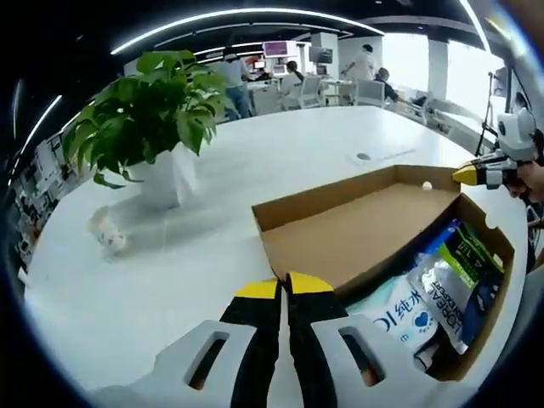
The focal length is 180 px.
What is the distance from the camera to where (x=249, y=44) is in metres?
4.441

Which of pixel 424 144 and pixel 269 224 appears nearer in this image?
pixel 269 224

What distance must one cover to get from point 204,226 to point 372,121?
0.793 m

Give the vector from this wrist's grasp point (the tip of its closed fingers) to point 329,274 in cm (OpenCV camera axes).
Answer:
(4.7, 1.9, 2.3)

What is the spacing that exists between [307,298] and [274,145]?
1.619 ft

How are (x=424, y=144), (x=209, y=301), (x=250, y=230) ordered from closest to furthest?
(x=209, y=301) → (x=250, y=230) → (x=424, y=144)

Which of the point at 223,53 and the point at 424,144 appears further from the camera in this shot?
the point at 223,53

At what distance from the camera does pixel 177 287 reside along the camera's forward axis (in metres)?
0.205

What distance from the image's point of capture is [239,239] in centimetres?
27.0

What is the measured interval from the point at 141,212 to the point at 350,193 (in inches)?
17.79

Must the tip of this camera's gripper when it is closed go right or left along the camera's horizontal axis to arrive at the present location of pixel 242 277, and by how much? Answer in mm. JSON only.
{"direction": "left", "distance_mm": 47}

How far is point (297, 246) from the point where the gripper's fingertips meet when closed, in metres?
0.082

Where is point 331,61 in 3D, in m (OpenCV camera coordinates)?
(1.092, -2.834, 2.882)

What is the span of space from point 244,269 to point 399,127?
0.839 m

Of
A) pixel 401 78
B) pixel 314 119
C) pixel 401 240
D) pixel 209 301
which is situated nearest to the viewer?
pixel 401 240

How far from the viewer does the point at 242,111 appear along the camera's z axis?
2436mm

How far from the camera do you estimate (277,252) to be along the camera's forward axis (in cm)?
20.2

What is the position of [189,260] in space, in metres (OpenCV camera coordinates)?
(-0.138, 0.098, 0.241)

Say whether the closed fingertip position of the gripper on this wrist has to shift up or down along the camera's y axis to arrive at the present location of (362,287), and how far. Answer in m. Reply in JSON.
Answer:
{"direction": "down", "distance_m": 0.033}

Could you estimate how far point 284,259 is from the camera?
0.185 m

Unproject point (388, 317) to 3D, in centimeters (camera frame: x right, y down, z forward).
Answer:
(9.3, 10.3, 10.7)

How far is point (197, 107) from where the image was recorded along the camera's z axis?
0.309 metres

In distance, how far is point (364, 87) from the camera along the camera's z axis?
218.2 centimetres

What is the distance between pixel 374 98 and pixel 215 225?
9.320ft

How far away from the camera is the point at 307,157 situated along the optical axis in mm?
454

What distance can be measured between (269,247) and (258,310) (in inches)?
5.62

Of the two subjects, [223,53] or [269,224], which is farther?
[223,53]
